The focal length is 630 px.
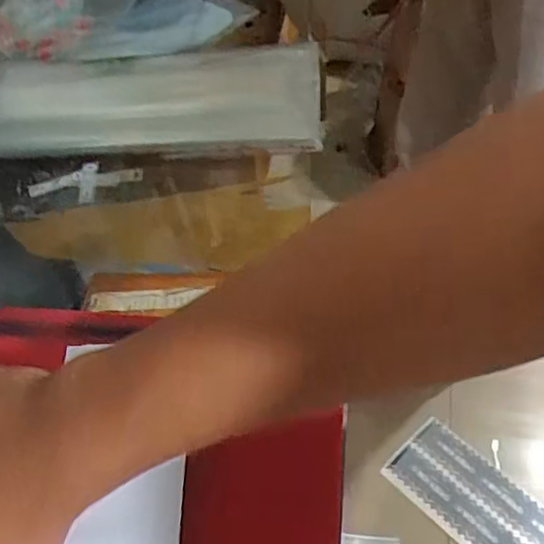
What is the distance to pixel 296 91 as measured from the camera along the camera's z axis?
672mm

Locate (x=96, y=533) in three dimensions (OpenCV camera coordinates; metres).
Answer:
(-0.084, 0.125, 0.296)

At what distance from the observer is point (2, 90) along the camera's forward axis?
0.68 metres

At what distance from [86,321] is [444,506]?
923 millimetres

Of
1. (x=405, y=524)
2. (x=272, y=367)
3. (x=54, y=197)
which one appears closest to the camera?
(x=272, y=367)

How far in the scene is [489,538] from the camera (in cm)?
108.0

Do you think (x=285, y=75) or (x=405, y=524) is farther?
(x=405, y=524)

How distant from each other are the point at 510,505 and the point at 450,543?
127mm

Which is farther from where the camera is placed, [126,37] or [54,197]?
[126,37]

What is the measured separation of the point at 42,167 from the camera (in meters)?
0.64

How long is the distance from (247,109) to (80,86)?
18.9 cm

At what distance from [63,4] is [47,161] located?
28.4cm

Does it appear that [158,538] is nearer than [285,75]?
Yes

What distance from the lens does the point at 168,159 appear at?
630 mm

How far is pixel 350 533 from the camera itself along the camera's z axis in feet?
3.56

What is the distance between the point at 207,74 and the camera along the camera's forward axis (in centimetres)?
66.3

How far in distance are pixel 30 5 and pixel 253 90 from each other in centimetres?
34.3

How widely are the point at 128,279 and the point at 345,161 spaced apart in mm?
1227

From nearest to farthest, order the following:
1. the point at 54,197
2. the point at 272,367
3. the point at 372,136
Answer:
the point at 272,367, the point at 54,197, the point at 372,136

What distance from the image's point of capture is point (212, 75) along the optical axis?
66.4 centimetres

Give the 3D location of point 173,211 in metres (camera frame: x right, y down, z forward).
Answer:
(-0.092, -0.057, 0.588)

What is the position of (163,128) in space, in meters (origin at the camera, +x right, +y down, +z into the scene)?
(-0.110, -0.146, 0.640)

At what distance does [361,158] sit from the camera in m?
1.71
